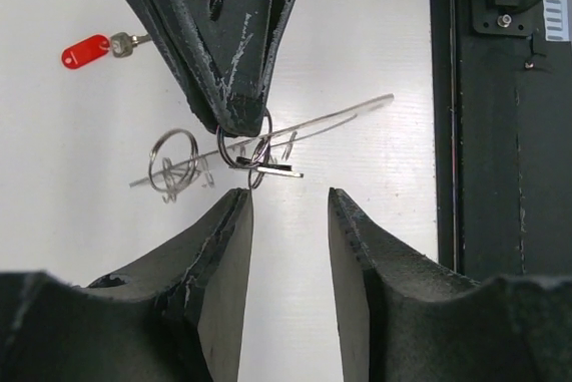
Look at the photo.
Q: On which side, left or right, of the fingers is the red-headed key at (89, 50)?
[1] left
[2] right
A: [1] left
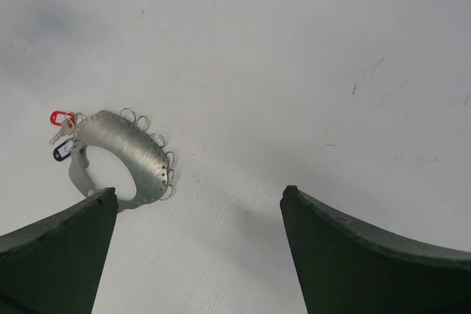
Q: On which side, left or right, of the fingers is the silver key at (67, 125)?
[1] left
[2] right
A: [1] left
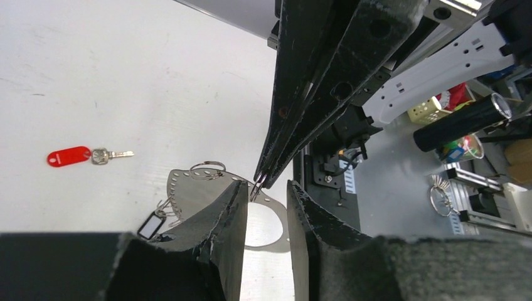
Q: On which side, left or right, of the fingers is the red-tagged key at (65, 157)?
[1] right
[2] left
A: [2] left
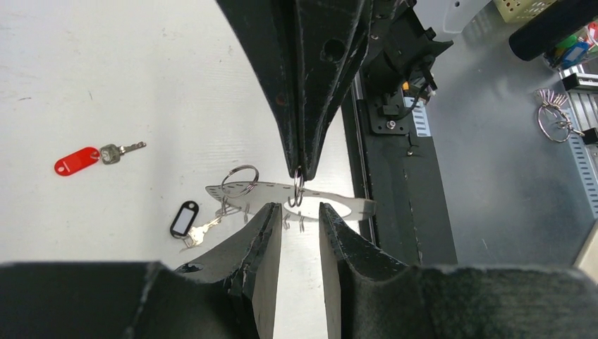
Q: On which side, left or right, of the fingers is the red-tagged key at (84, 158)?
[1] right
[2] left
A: [2] left
